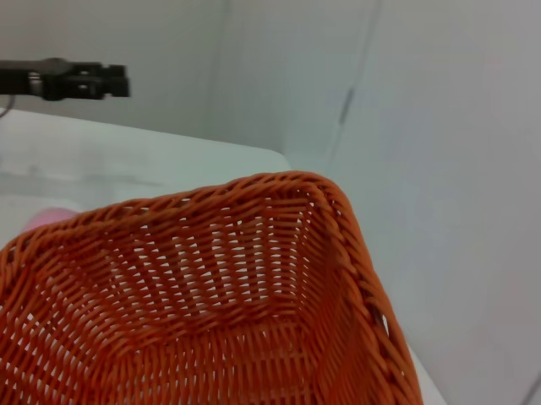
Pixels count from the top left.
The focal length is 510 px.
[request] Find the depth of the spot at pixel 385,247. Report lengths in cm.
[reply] 47.9
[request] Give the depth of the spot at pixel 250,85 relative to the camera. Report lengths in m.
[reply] 0.880
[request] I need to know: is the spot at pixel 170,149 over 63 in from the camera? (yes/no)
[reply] No
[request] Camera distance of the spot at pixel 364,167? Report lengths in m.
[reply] 0.520
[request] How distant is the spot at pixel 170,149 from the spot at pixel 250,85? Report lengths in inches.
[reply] 10.1
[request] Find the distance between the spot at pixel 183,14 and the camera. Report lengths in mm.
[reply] 946
